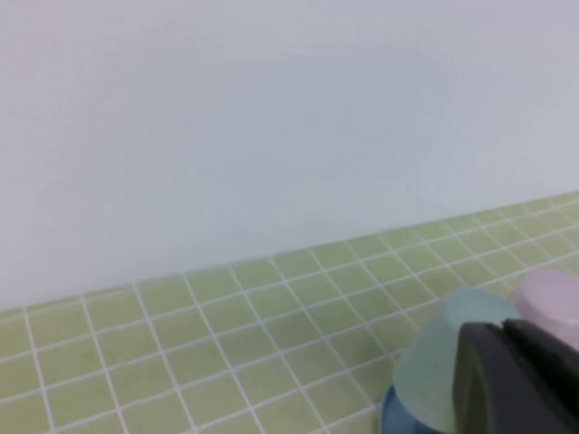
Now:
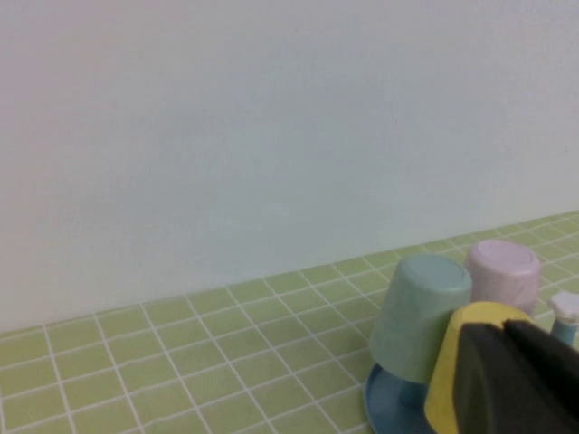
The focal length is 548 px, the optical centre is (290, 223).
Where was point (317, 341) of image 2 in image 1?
[328, 345]
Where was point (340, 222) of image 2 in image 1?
[359, 200]
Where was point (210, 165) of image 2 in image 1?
[217, 141]
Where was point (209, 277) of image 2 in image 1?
[211, 258]
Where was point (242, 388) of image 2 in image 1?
[246, 406]
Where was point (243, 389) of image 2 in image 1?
[247, 407]
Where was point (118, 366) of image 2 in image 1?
[108, 369]
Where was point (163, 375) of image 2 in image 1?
[158, 384]
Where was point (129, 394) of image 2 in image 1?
[121, 409]
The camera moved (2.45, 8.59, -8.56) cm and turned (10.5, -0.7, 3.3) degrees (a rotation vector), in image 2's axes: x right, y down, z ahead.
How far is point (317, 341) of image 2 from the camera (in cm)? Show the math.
Match in image 1: (328, 345)
Lens distortion: small
Corrected for the turn = (328, 345) rotated by (-10.5, 0.7, -3.3) degrees = (348, 454)
Parallax in y = 454 - 341 = 113 px
Pixels from centre = 454 - 223 = 231 px
Depth = (focal length * move down - pixels from centre * move ahead) / parallax = (548 * 8.59 - 231 * (-8.56)) / 113 = (4707.32 - (-1977.36)) / 113 = 6684.68 / 113 = 59.2 cm
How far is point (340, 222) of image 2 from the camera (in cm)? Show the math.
Match in image 1: (359, 200)
Lens distortion: small
Corrected for the turn = (359, 200) rotated by (-10.5, 0.7, -3.3) degrees = (368, 297)
Parallax in y = 297 - 222 = 75 px
Pixels from centre = 297 - 223 = 74 px
Depth = (focal length * move down - pixels from centre * move ahead) / parallax = (548 * 8.59 - 74 * (-8.56)) / 75 = (4707.32 - (-633.44)) / 75 = 5340.76 / 75 = 71.2 cm
